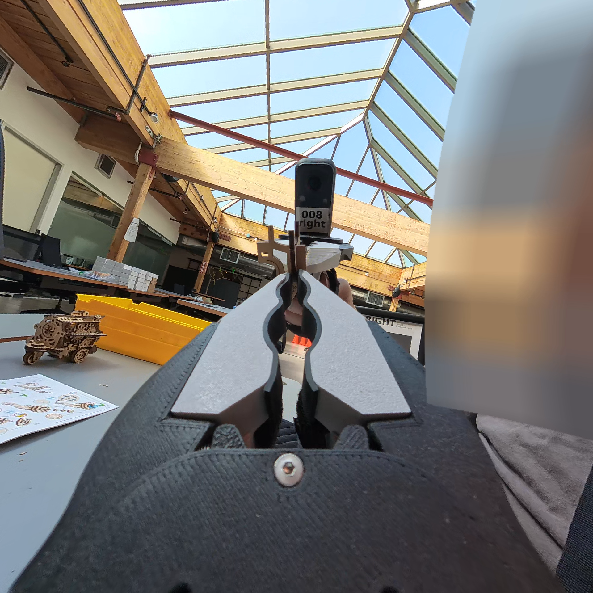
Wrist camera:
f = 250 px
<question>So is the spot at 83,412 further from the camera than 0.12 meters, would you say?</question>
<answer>Yes.</answer>
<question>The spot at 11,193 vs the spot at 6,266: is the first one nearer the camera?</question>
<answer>No.</answer>
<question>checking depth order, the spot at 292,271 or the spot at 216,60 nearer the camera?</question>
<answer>The spot at 292,271.</answer>
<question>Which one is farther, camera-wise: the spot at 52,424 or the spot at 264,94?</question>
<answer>The spot at 264,94.</answer>
